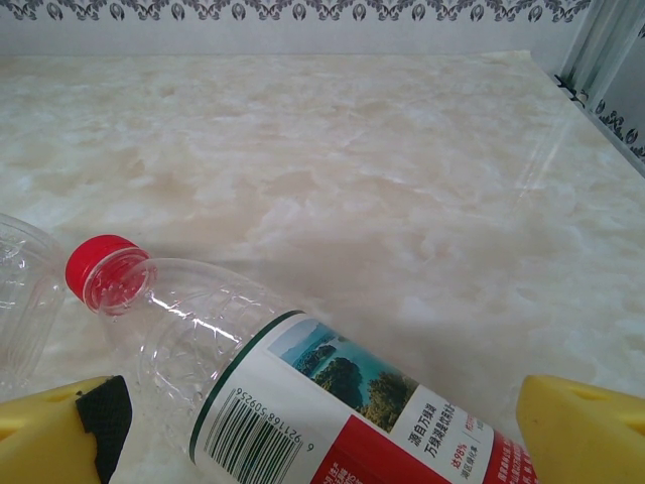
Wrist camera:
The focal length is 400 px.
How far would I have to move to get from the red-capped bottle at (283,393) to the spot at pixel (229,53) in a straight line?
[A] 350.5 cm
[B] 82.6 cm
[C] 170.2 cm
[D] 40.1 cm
[D] 40.1 cm
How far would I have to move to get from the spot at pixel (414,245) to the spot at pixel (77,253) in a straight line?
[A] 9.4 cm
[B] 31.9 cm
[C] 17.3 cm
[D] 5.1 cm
[C] 17.3 cm
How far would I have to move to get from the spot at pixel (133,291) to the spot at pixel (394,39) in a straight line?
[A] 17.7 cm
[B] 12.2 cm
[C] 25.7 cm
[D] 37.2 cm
[D] 37.2 cm
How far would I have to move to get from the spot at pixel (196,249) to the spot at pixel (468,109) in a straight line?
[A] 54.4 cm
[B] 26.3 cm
[B] 26.3 cm
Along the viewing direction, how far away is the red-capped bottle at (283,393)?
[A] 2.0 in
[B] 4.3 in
[B] 4.3 in
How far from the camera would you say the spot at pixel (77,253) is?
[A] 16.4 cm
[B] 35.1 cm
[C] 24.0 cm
[A] 16.4 cm
